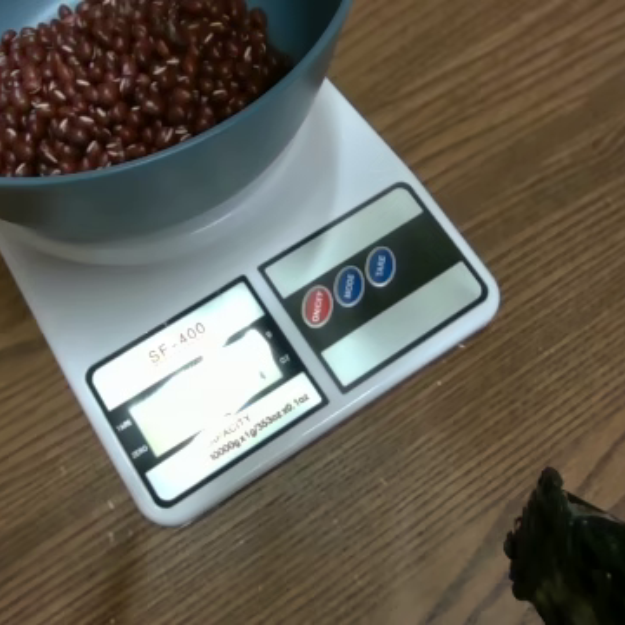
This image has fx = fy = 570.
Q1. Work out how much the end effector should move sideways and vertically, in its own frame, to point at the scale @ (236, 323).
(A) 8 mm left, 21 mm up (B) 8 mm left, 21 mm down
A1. B

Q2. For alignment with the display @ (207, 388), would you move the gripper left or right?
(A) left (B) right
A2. A

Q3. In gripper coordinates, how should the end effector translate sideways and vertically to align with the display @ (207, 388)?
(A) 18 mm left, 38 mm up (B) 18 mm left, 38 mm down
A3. B

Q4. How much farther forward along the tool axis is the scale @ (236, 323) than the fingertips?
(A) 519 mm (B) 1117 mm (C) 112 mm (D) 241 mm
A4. C

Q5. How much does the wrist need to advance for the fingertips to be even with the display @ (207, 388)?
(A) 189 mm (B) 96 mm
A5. B

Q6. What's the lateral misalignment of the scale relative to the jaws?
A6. 8 mm left

